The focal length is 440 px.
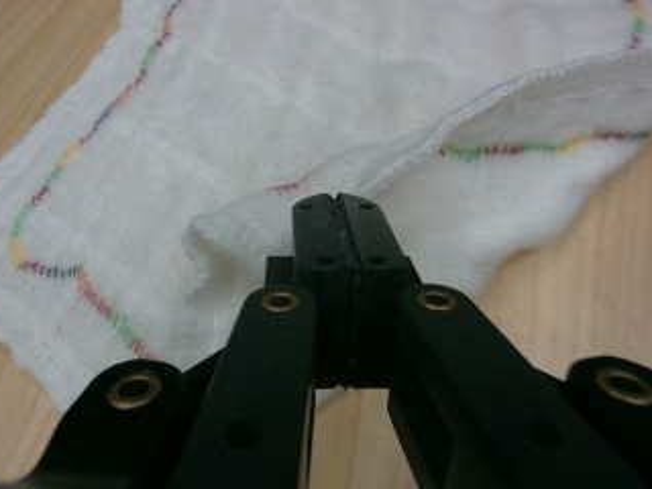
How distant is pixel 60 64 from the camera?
0.672 feet

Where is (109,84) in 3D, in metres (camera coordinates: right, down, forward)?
(-0.100, -0.073, 0.197)

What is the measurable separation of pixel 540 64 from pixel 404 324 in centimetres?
15.6

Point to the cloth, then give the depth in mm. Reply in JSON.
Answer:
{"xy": [280, 100], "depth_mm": 186}

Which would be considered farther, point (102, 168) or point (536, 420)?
point (102, 168)

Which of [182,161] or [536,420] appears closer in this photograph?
[536,420]

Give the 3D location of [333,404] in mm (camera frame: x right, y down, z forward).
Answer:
(2, 48, 133)

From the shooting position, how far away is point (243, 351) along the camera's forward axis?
65 mm

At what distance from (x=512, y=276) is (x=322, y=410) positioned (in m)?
0.072

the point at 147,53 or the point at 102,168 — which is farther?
the point at 147,53

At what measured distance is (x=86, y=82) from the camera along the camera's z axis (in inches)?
7.81

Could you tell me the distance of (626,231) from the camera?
151mm

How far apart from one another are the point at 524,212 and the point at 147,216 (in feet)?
0.437

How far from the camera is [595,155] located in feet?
0.507

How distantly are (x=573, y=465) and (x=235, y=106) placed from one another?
0.567 feet

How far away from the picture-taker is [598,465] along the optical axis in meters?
0.049

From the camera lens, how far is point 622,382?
6.4 centimetres

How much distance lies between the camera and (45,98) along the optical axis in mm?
196
